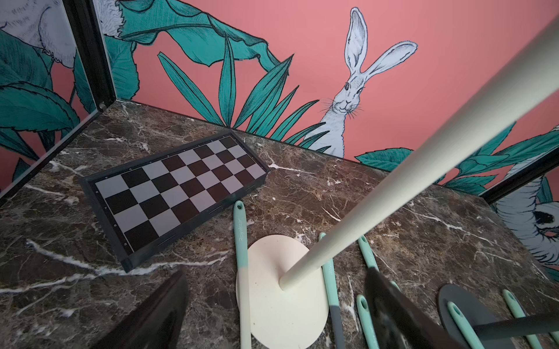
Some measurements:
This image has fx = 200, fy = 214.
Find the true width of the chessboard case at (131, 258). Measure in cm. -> 12.9
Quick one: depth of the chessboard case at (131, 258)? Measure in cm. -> 22.1
